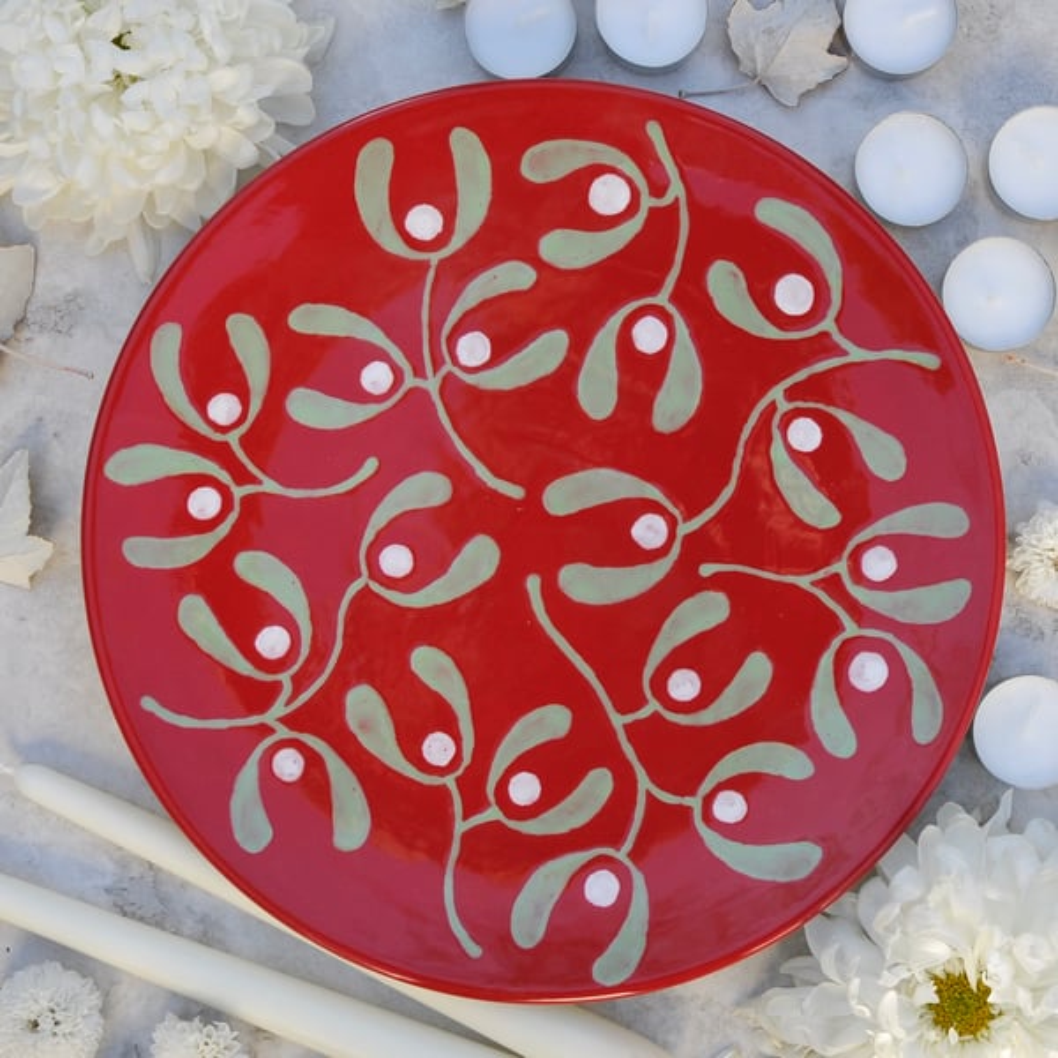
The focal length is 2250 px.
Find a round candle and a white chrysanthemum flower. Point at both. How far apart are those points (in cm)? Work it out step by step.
Round candle: pixel (998, 293), depth ≈ 76.3 cm
White chrysanthemum flower: pixel (194, 1039), depth ≈ 77.8 cm
Offset across the image ≈ 37.6 cm
Depth offset = 77.8 - 76.3 = 1.5 cm
Total distance = √(offset across the image² + depth offset²) = √(37.6² + 1.5²) = 37.6 cm
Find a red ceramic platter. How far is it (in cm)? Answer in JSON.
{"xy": [543, 540], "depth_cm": 76.9}
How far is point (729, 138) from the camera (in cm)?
74.0
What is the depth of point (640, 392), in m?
0.763
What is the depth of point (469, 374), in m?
0.766
